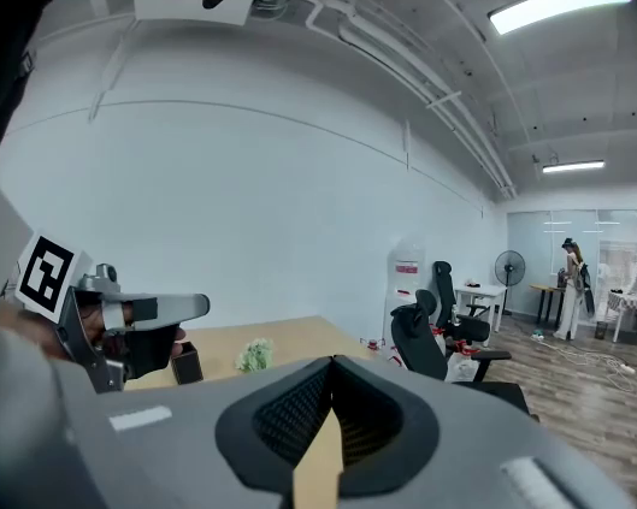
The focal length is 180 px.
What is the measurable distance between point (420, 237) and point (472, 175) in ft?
9.102

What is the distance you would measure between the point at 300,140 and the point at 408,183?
1197 mm

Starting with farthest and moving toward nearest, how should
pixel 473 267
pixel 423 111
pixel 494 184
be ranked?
pixel 494 184 → pixel 473 267 → pixel 423 111

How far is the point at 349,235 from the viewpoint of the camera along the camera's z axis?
1.388 m

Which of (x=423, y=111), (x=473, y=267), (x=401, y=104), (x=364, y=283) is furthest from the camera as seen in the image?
(x=473, y=267)

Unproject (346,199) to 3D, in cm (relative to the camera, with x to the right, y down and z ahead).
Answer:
(21.0, -43.2, 137.9)

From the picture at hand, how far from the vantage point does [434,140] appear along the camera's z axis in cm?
206.1

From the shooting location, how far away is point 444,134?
224.2cm

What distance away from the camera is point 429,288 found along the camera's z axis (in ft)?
6.200

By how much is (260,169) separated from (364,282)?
1.127m

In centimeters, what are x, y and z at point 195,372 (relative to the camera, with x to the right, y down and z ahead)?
(-42.2, 38.7, 48.2)

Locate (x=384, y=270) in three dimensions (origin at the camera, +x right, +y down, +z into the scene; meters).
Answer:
(0.591, 0.136, 1.556)

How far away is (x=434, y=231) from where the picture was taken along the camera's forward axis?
1939mm

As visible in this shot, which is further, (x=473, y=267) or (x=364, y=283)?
(x=473, y=267)

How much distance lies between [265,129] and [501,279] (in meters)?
5.072

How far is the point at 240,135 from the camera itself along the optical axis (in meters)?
1.037

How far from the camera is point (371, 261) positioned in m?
1.485

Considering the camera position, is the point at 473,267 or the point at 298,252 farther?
the point at 473,267

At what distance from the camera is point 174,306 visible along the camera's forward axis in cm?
15.0

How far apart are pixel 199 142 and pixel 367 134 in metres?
1.374

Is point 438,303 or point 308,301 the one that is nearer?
point 308,301

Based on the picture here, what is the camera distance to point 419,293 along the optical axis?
31.87 inches

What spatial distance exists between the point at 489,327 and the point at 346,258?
6.127 feet
